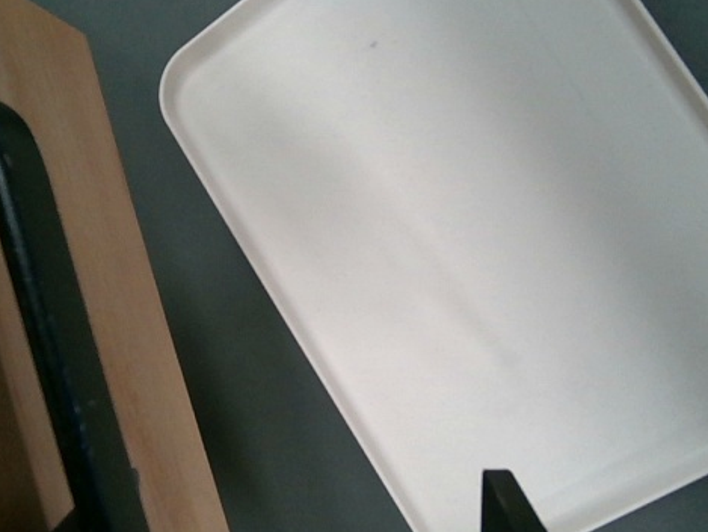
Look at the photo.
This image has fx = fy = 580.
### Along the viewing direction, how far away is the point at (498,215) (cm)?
35.1cm

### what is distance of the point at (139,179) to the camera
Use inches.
15.5in

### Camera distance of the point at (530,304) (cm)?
34.8cm

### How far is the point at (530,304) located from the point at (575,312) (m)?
0.026m

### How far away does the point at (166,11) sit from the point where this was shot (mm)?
389mm

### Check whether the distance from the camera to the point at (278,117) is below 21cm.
no

